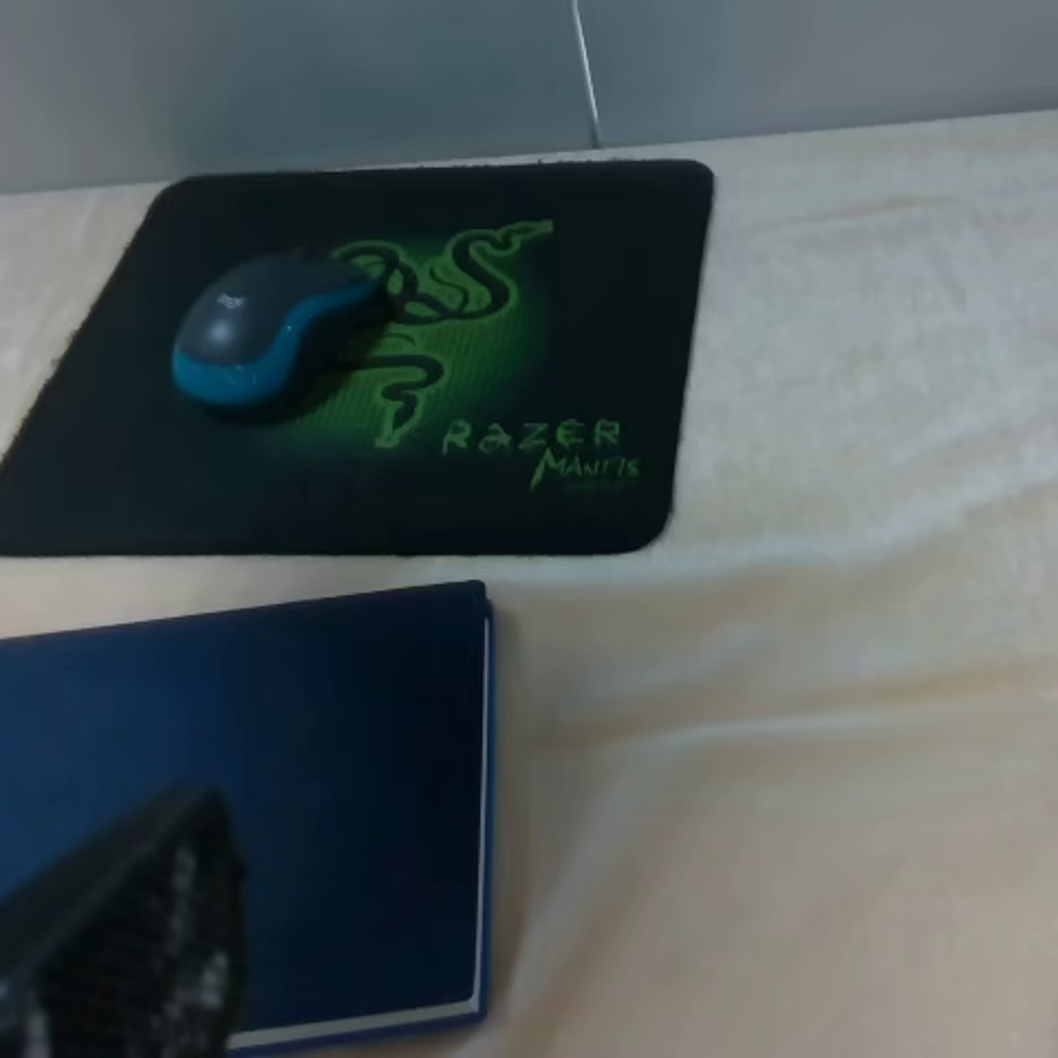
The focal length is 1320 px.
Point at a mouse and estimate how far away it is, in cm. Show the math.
Location: (270, 325)
Opposite edges: (225, 274), (314, 375)
Apparent size = sqrt((314 - 225)^2 + (375 - 274)^2) = 135 px
Real size ≈ 5.8 cm
Distance from the camera = focal length * real size / apparent size = 1320 * 5.8 / 135 = 56.7 cm
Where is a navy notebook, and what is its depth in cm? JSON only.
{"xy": [333, 717], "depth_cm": 43.2}
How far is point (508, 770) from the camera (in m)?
0.430
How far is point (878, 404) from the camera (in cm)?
53.5
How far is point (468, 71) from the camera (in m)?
0.661
